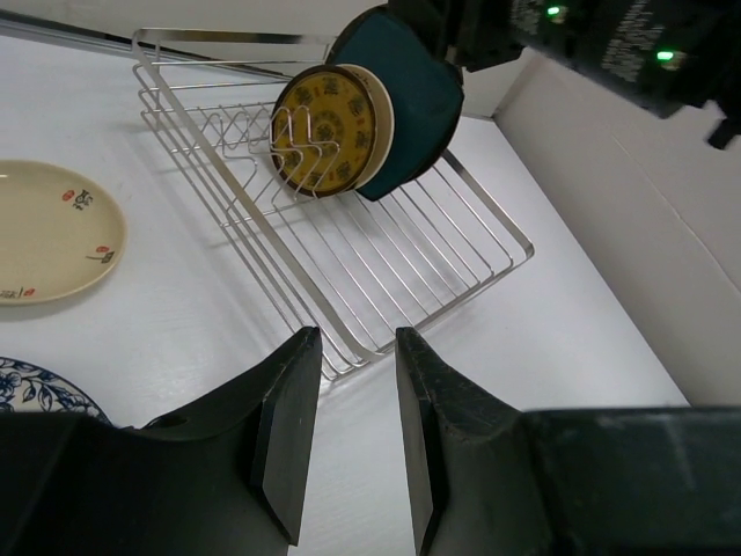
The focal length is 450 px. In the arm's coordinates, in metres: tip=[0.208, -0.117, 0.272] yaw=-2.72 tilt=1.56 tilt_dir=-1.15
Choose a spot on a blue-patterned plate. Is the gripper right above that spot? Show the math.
Blue-patterned plate: at (35, 387)
Where the gripper would land: (209, 505)
Error right in the picture: about -0.137 m
Error up in the picture: about 0.061 m
Picture right, in the arm's axes = (cos(yaw), sin(yaw)) = (cos(-2.72), sin(-2.72)) = (-0.912, -0.409)
Picture up, in the arm's axes = (-sin(yaw), cos(yaw)) = (0.409, -0.912)
Move = error right * picture right + error up * picture up = -0.137 * (-0.912, -0.409) + 0.061 * (0.409, -0.912) = (0.150, 0.000) m
Target = tip + move = (0.208, -0.117) + (0.150, 0.000) = (0.358, -0.117) m
Distance to move = sqrt(0.150^2 + 0.000^2) = 0.150 m
Lined up (within 0.02 m)? 0.150 >= 0.02, so no
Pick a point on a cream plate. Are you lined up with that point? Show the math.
Cream plate: at (48, 243)
Where the gripper would land: (209, 505)
Error right in the picture: about -0.179 m
Error up in the picture: about 0.190 m
Picture right, in the arm's axes = (cos(yaw), sin(yaw)) = (cos(-2.72), sin(-2.72)) = (-0.912, -0.409)
Picture up, in the arm's axes = (-sin(yaw), cos(yaw)) = (0.409, -0.912)
Move = error right * picture right + error up * picture up = -0.179 * (-0.912, -0.409) + 0.190 * (0.409, -0.912) = (0.241, -0.100) m
Target = tip + move = (0.208, -0.117) + (0.241, -0.100) = (0.449, -0.217) m
Distance to move = sqrt(0.241^2 + (-0.100)^2) = 0.261 m
Lined up (within 0.02 m)? 0.261 >= 0.02, so no
